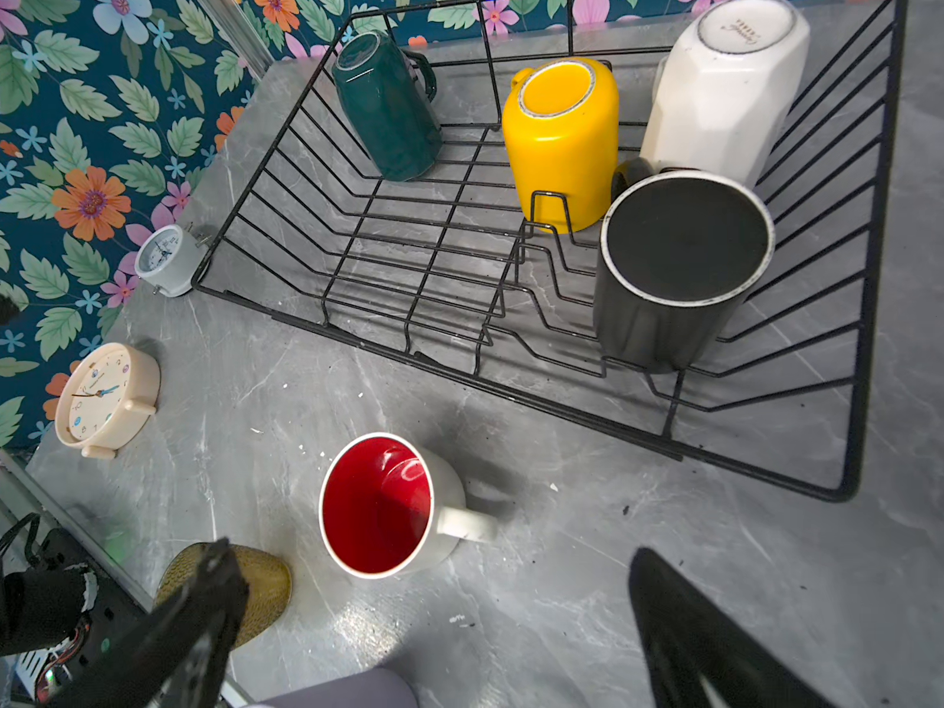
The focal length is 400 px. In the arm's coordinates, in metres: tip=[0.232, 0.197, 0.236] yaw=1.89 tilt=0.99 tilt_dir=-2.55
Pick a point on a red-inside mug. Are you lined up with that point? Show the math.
Red-inside mug: pixel (396, 517)
Spot straight below the gripper: (549, 560)
Gap right in the image ≈ -0.115 m
Gap up in the image ≈ 0.030 m
Image right, in the arm's axes = (cos(yaw), sin(yaw)) = (cos(1.89), sin(1.89)) = (-0.314, 0.949)
Image up, in the arm's axes = (-sin(yaw), cos(yaw)) = (-0.949, -0.314)
Move = gap right × image right + gap up × image up = -0.115 × (-0.314, 0.949) + 0.030 × (-0.949, -0.314) = (0.008, -0.119) m
Goal = tip + move = (0.232, 0.197) + (0.008, -0.119) = (0.240, 0.078) m
Length of the move = √(0.008² + (-0.119)²) = 0.119 m
Lined up (within 0.02 m)? 0.119 ≥ 0.02, so no
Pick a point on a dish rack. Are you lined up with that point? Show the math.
Dish rack: pixel (419, 271)
Spot straight below the gripper: (549, 560)
Gap right in the image ≈ -0.092 m
Gap up in the image ≈ 0.246 m
Image right, in the arm's axes = (cos(yaw), sin(yaw)) = (cos(1.89), sin(1.89)) = (-0.314, 0.949)
Image up, in the arm's axes = (-sin(yaw), cos(yaw)) = (-0.949, -0.314)
Move = gap right × image right + gap up × image up = -0.092 × (-0.314, 0.949) + 0.246 × (-0.949, -0.314) = (-0.205, -0.165) m
Goal = tip + move = (0.232, 0.197) + (-0.205, -0.165) = (0.027, 0.032) m
Length of the move = √((-0.205)² + (-0.165)²) = 0.263 m
Lined up (within 0.02 m)? 0.263 ≥ 0.02, so no
